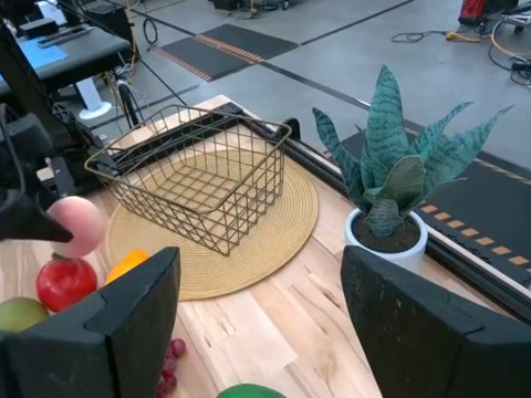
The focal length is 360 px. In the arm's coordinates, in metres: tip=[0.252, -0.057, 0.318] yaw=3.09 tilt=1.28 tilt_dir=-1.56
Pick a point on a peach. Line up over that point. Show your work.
Peach: pixel (75, 226)
Going straight down, the gripper lands: below the picture
Error right in the picture: about -0.241 m
Error up in the picture: about 0.258 m
Picture right, in the arm's axes = (cos(yaw), sin(yaw)) = (cos(3.09), sin(3.09)) = (-0.999, 0.052)
Picture up, in the arm's axes = (-sin(yaw), cos(yaw)) = (-0.052, -0.999)
Move = error right * picture right + error up * picture up = -0.241 * (-0.999, 0.052) + 0.258 * (-0.052, -0.999) = (0.227, -0.270) m
Goal = tip + move = (0.252, -0.057) + (0.227, -0.270) = (0.479, -0.327) m
Length of the move = sqrt(0.227^2 + (-0.270)^2) = 0.353 m
Lined up before the move (within 0.02 m)? 0.353 >= 0.02, so no
